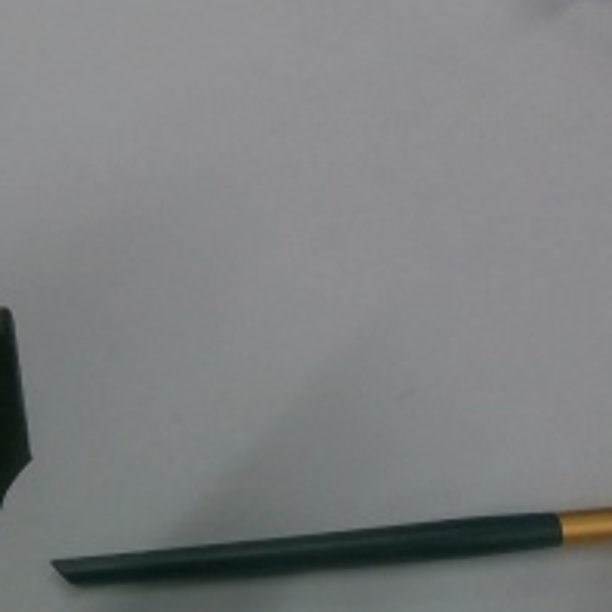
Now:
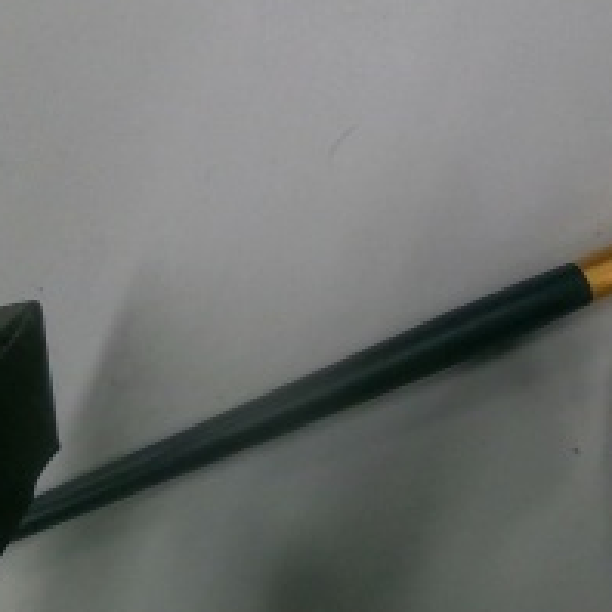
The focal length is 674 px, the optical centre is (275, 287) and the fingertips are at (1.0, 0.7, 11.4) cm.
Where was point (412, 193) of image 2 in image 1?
[448, 434]
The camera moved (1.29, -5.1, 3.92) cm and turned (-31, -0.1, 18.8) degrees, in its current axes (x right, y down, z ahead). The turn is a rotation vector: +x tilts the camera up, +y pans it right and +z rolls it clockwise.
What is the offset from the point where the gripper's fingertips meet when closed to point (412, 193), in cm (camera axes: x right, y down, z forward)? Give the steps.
Match in image 1: (448, 434)
Lens distortion: small
Corrected for the turn = (448, 434) rotated by (31, 0.1, -18.8) degrees = (436, -4)
Disparity in y = -4 - 193 = -197 px
Pixels from centre = -4 - 287 = -291 px
Depth = (focal length × move down - pixels from centre × move ahead) / disparity = (674 × (-5.1) - (-291) × 3.92) / (-197) = (-3437.4 - (-1140.72)) / (-197) = -2296.68 / (-197) = 11.7 cm
Right of the camera = (x - centre x) × depth / focal length = (412 - 275) × 11.7 / 674 = 2.4 cm
Down from the camera = (y - centre y) × depth / focal length = (193 - 287) × 11.7 / 674 = -1.6 cm
From the fingertips = (right, down, depth) - fingertips = (2.4, -1.6, 11.7) - (1.0, 0.7, 11.4) = (1.4, -2.3, 0.3) cm
Would the fingertips close on that exact spot? no
